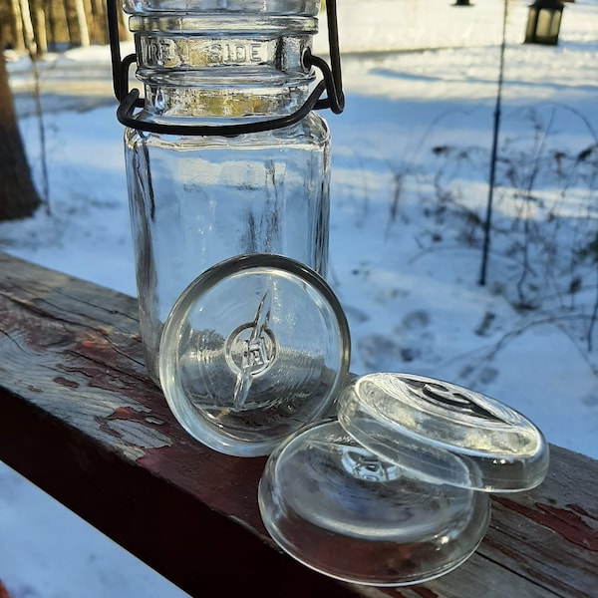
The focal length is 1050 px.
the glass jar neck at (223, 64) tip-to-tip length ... 2.7 in.
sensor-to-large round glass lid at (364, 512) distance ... 14.3 in.
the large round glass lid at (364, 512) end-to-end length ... 3.1 in.
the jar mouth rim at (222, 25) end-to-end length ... 2.9 in.
